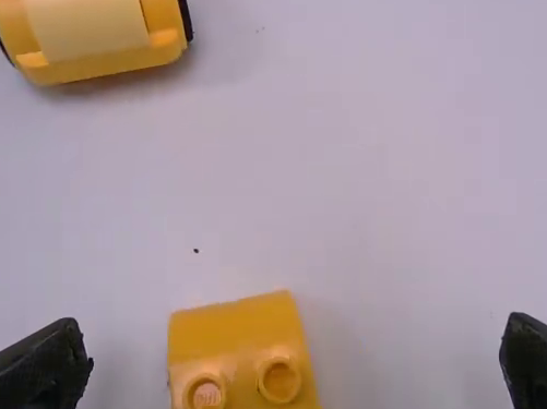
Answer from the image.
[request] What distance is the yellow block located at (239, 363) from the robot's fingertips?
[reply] 1.3 cm.
